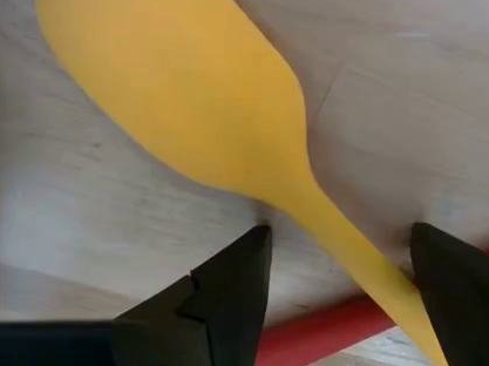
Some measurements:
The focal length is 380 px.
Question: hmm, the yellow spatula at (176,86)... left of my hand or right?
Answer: Hmm, left.

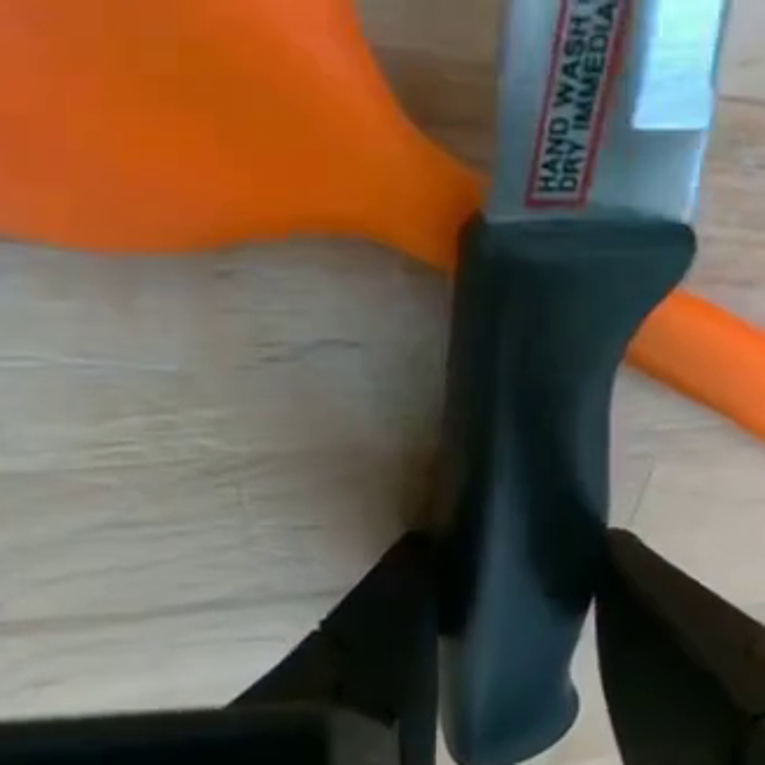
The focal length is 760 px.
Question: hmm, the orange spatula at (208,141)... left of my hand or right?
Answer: Hmm, left.

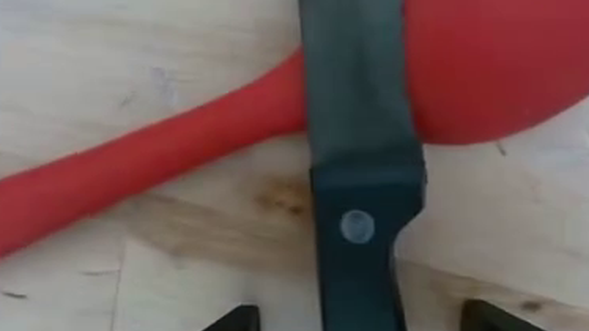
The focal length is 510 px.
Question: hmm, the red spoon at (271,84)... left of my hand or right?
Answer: Hmm, left.

